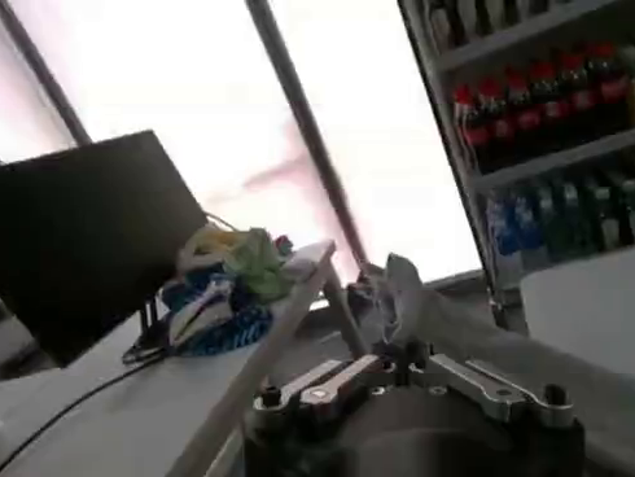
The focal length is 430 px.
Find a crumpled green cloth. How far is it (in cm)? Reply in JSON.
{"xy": [249, 261], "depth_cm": 87.7}
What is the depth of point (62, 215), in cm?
72.2
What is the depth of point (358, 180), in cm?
205.0
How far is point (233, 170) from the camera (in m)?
2.179
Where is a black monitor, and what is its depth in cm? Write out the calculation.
Location: (75, 245)
Edge pixels: (31, 159), (143, 304)
Size in the image = √((143 − 31)² + (304 − 159)²) = 183 px
Physical size ≈ 30.5 cm
Depth = focal length × physical size ÷ size in the image = 430 × 30.5 ÷ 183 = 71.7 cm
